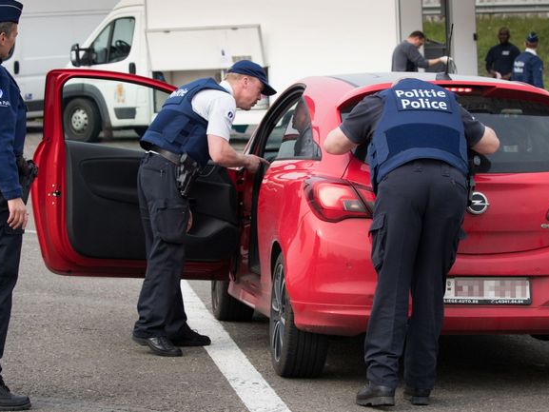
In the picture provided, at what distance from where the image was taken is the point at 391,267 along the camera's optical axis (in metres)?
5.80

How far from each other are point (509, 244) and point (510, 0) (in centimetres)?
3253

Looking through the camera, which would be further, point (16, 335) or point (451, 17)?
point (451, 17)

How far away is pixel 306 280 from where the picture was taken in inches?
240

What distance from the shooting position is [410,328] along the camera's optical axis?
5936 mm

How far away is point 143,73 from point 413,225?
53.3 ft

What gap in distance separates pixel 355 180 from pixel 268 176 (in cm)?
92

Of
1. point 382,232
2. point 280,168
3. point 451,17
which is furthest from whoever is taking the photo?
point 451,17

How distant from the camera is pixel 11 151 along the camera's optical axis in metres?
5.66

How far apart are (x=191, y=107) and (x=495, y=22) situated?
30369 millimetres

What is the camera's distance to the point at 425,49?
2201 cm

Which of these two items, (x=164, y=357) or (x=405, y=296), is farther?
(x=164, y=357)

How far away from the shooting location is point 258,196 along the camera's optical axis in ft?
23.4

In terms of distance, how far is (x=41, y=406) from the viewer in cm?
589

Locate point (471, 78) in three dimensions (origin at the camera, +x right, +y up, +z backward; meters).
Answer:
(0.98, 0.64, -6.68)

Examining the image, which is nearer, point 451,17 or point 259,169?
point 259,169

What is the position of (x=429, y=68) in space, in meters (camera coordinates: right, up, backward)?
(2.38, 2.10, -20.54)

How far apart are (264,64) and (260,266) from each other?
1380 centimetres

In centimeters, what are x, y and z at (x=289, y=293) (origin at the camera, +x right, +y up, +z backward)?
(7, -41, -623)

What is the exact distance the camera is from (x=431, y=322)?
5880mm

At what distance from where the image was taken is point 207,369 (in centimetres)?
681

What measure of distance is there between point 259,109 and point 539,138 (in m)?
14.0

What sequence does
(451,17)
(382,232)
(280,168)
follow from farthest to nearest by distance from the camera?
(451,17), (280,168), (382,232)
